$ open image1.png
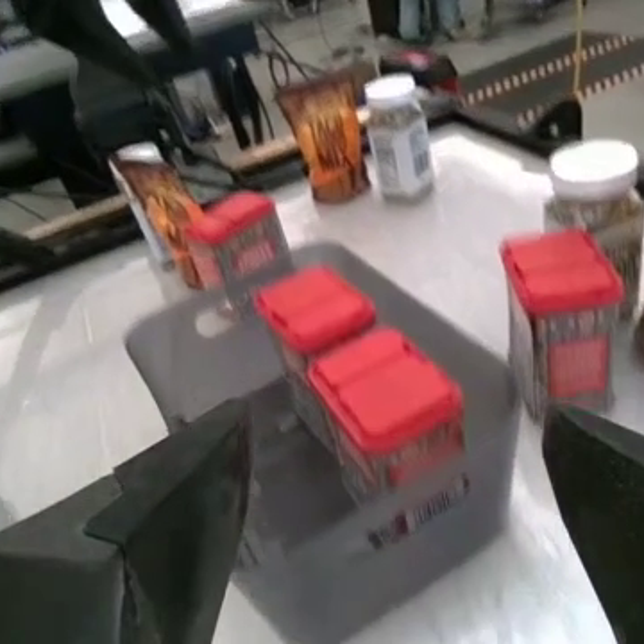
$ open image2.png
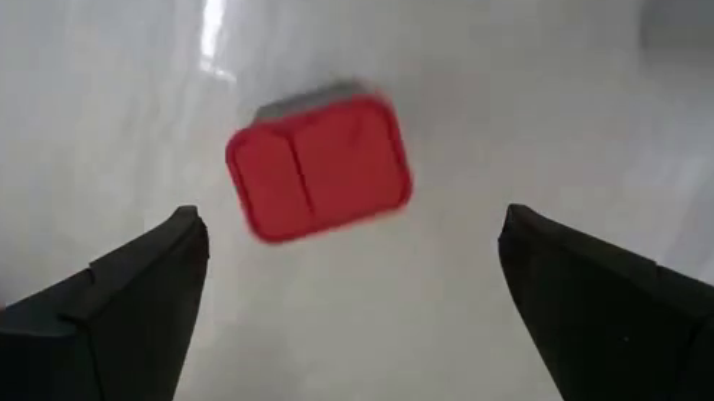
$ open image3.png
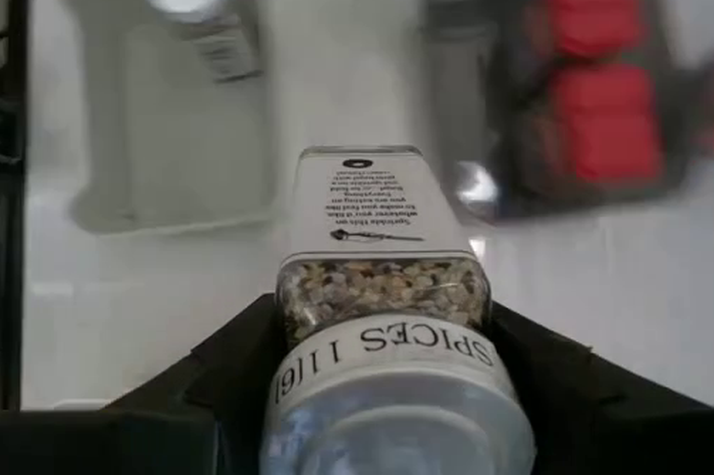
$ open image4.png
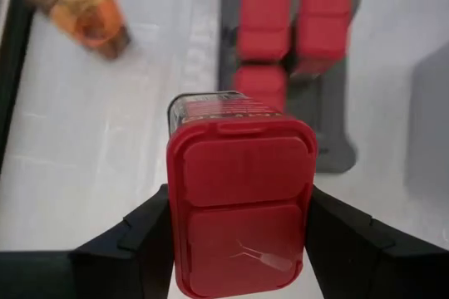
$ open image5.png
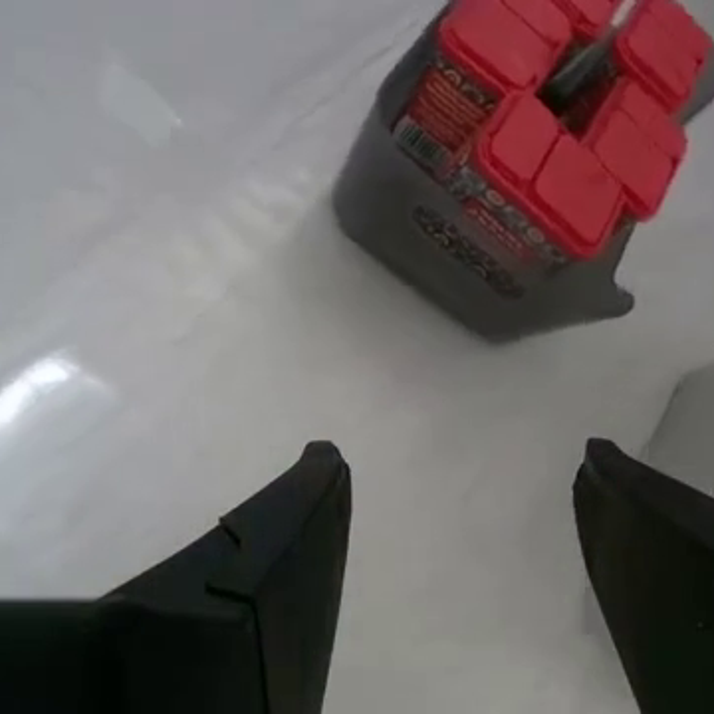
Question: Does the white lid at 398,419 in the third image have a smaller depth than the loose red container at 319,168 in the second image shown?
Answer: yes

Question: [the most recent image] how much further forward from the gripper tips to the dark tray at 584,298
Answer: 16.9 cm

